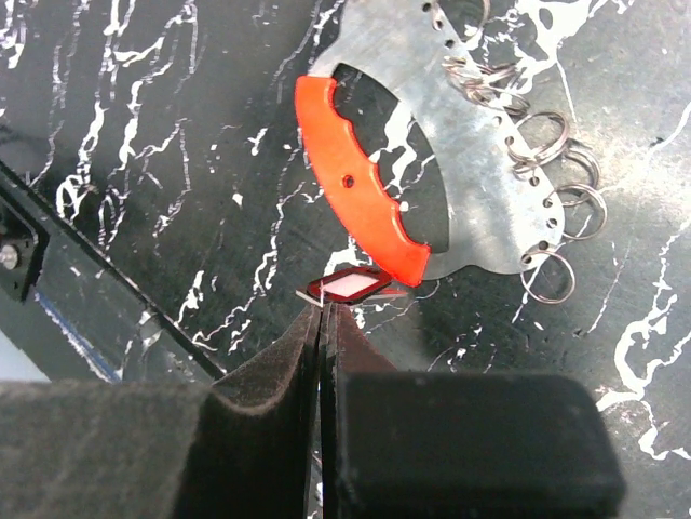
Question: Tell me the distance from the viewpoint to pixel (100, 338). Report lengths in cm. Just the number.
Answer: 31.1

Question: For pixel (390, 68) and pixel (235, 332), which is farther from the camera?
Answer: pixel (235, 332)

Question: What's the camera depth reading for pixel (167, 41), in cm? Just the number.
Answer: 25.2

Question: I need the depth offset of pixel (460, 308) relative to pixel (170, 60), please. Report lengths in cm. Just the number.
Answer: -5.8

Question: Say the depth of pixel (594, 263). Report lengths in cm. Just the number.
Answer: 17.0

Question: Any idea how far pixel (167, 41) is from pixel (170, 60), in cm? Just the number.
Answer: 1.1

